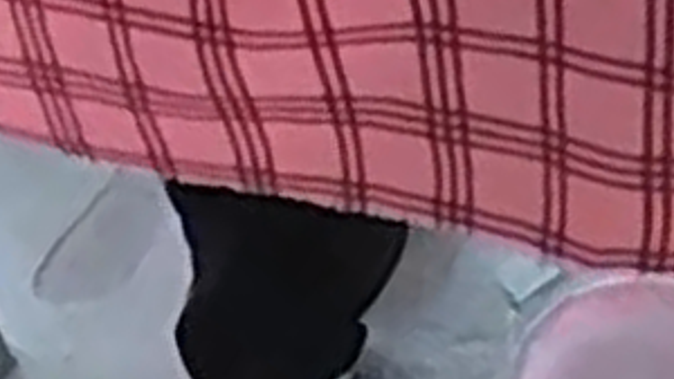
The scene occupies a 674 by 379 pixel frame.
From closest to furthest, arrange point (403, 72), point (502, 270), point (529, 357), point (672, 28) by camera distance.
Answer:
1. point (672, 28)
2. point (403, 72)
3. point (529, 357)
4. point (502, 270)

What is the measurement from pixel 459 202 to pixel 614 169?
0.297 ft

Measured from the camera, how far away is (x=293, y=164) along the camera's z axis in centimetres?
79.7

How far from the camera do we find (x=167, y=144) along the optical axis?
81.1 cm

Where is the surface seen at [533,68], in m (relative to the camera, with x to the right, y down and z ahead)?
(0.086, -0.053, 0.699)

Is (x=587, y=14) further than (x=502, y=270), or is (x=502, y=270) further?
(x=502, y=270)

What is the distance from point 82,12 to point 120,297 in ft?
4.093

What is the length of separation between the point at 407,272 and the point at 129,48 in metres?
1.228

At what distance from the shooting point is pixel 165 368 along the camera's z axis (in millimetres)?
1850

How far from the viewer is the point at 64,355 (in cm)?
188.9

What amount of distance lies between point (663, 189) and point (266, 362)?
37.12 inches

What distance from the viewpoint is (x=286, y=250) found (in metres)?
1.518

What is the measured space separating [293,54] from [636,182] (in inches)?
6.51

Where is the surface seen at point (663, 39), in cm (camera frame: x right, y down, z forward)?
(13.4, -6.2, 65.2)

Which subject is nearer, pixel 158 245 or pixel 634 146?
pixel 634 146

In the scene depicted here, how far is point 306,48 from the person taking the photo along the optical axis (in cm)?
72.6

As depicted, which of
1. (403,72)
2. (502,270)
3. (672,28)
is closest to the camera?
(672,28)

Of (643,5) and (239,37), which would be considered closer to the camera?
(643,5)

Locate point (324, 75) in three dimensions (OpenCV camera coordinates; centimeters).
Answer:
(-0.6, -5.3, 73.9)

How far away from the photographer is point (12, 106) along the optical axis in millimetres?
840

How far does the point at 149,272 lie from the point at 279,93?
1.306 m

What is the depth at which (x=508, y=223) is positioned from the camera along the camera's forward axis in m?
0.765

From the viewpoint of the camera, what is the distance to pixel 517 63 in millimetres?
700
